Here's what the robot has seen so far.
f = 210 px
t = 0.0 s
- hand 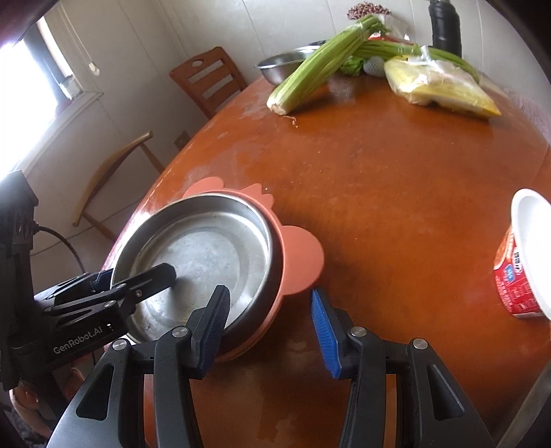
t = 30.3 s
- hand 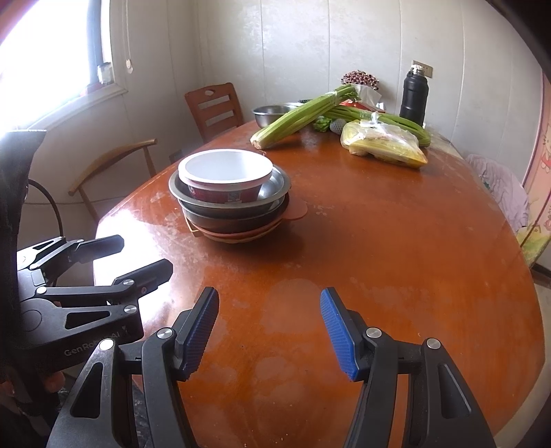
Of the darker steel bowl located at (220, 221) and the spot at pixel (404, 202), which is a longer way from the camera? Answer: The spot at pixel (404, 202)
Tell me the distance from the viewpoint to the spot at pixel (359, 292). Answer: About 0.198 metres
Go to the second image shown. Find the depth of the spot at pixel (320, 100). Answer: About 0.479 metres
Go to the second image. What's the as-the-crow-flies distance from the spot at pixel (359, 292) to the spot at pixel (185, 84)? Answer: About 1.488 metres
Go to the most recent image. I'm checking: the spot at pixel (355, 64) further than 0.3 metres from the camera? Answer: Yes
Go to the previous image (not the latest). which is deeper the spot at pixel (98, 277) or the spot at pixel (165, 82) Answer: The spot at pixel (165, 82)
